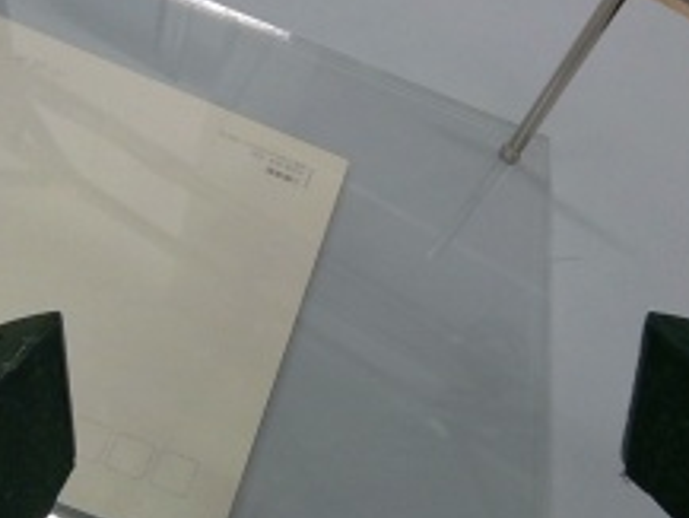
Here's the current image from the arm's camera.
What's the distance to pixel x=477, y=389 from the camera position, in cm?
19.2 centimeters from the camera.
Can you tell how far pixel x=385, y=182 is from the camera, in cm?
Depth: 22.9 centimeters.
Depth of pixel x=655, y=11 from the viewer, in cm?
Looks like 38.0 centimeters.
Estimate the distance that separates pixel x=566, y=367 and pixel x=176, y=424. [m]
Straight line: 0.117 meters.
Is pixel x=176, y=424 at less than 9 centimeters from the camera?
No.
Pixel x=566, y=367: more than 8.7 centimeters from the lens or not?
Yes.
